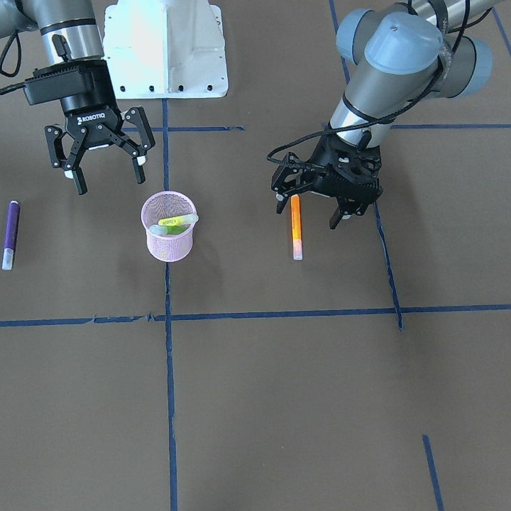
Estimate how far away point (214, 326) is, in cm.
83.0
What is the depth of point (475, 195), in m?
0.965
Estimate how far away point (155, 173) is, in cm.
95.3
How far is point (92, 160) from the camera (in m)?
0.962
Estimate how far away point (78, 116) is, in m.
0.678
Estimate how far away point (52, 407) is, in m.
0.763
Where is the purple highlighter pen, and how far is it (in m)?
(12, 226), 0.881 m
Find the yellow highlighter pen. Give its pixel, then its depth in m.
(174, 221), 0.836 m
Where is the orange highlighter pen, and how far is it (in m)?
(295, 200), 0.930 m
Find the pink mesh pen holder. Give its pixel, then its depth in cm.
(160, 206), 86.0 cm
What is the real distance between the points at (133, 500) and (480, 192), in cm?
85.0
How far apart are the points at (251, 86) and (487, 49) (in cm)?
50.8
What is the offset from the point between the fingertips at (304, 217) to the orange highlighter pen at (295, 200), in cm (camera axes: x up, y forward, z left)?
4.4, 13.2, -1.0
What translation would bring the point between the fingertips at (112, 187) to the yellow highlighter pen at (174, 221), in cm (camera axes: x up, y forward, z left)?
-4.0, 11.7, -8.5
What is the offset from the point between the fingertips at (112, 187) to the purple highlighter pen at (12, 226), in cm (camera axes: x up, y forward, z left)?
-4.5, 16.1, 20.9
